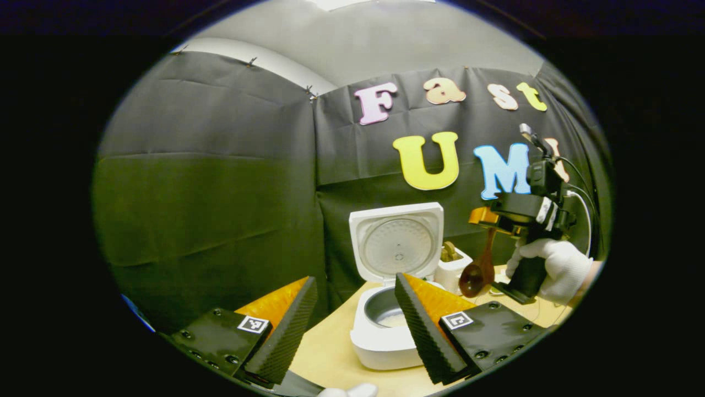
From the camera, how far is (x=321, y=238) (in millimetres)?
1067

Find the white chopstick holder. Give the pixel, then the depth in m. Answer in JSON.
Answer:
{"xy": [451, 267], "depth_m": 0.502}

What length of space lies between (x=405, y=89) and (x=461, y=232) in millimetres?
1058

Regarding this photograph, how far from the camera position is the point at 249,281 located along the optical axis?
0.633 m

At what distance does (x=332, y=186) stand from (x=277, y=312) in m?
1.008

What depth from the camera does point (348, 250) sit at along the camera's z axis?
1.033 metres

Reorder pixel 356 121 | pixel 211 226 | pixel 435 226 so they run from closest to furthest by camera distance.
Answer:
pixel 435 226 < pixel 211 226 < pixel 356 121

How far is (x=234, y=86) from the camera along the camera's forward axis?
626mm

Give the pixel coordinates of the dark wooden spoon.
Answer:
(477, 273)

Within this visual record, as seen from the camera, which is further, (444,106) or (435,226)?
(444,106)

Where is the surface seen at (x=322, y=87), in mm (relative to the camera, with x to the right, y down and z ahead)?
(-443, -1895, 2077)

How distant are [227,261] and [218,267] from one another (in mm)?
56

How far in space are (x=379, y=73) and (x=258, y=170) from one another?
2531mm

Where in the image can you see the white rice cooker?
(385, 336)

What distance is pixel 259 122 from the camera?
797mm

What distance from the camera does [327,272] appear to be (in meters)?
1.087

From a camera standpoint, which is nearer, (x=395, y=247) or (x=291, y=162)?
(x=395, y=247)

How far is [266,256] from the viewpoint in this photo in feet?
2.443

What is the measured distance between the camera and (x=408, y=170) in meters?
0.898

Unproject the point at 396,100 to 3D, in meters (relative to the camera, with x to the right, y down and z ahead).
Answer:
(0.285, -0.730, 0.935)
